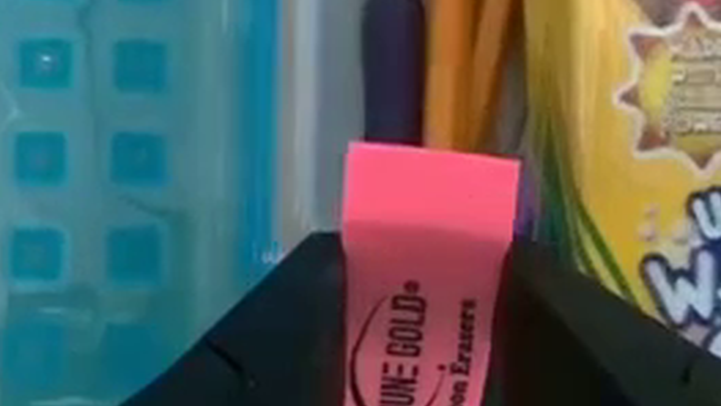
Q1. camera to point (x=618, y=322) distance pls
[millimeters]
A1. That's 82 mm.

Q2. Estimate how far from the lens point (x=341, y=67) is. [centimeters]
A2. The depth is 14.1 cm.

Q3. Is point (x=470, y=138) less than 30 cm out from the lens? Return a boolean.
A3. True

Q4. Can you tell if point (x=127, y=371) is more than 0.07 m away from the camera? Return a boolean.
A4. True

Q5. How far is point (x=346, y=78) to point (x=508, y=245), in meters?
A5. Looks like 0.051 m.

